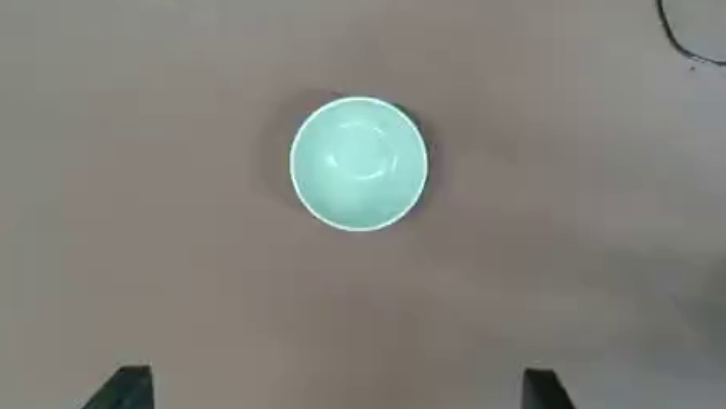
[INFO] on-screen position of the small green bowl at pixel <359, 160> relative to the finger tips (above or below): above
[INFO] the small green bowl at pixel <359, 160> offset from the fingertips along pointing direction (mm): 448
